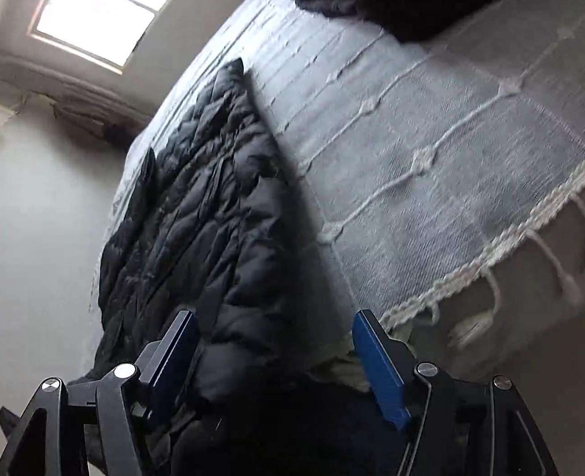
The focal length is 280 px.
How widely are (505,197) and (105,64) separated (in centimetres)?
319.7

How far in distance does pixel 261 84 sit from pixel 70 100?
2.867 metres

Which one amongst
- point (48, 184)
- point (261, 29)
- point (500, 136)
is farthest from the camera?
point (48, 184)

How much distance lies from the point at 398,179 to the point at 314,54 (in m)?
0.222

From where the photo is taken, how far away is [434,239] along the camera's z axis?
0.387 feet

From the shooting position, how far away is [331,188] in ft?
0.589

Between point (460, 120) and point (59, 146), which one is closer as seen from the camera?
point (460, 120)

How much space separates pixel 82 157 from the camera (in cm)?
208.9

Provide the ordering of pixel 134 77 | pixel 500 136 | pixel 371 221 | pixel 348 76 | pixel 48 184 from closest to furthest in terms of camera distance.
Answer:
pixel 500 136 < pixel 371 221 < pixel 348 76 < pixel 48 184 < pixel 134 77

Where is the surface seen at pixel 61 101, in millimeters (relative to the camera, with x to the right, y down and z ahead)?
(-2257, -1367, 1818)

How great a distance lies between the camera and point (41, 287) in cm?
122.3

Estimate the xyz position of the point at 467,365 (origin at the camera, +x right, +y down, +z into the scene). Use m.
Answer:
(0.076, 0.054, 0.095)

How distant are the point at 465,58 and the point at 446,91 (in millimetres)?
33

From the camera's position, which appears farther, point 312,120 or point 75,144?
point 75,144

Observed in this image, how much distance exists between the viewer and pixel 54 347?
1.092 metres

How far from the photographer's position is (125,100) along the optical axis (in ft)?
7.542

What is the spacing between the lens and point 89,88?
196.1cm

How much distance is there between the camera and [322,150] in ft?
0.654

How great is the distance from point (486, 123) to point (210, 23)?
279.9 cm

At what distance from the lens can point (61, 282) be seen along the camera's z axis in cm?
138.0

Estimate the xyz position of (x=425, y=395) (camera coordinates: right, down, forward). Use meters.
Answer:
(0.038, 0.044, 0.064)

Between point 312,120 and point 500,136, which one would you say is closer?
point 500,136

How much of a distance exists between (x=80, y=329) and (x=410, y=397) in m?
1.907
